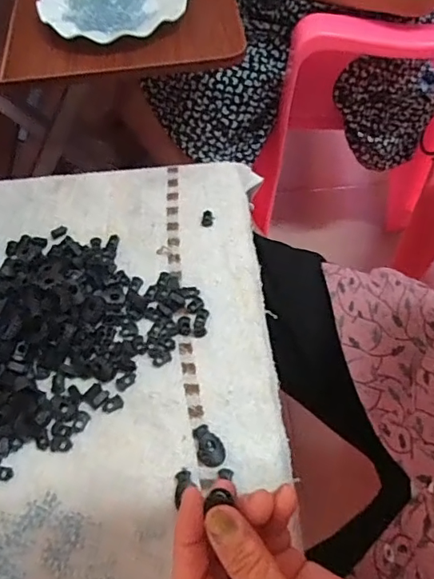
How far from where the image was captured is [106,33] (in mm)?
565

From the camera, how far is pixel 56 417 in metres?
0.387

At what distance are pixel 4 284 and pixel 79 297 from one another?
6.1 centimetres

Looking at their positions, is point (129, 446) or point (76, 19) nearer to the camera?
point (129, 446)

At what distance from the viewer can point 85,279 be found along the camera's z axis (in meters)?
0.427

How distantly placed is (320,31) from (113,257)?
1.336ft

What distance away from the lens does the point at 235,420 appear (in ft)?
1.279

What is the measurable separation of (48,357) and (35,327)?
2.8 cm

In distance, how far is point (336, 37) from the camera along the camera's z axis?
24.56 inches

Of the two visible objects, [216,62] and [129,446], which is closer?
[129,446]

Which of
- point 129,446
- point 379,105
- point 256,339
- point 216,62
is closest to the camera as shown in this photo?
point 129,446

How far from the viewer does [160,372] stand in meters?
0.407

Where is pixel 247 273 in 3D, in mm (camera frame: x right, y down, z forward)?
(26, -15, 451)

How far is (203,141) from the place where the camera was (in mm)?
808

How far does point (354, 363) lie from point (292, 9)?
0.542m

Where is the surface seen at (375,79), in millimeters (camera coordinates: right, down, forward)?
(231, -309, 732)

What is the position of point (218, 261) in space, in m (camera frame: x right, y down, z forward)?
(0.001, -0.027, 0.457)

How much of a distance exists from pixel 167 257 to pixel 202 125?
40.7 centimetres

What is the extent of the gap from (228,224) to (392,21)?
0.396 metres

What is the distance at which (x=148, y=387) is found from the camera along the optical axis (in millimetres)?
402

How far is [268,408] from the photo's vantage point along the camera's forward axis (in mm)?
395

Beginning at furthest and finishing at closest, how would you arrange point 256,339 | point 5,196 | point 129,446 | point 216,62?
point 216,62 > point 5,196 > point 256,339 > point 129,446

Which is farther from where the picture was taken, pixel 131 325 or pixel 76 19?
pixel 76 19
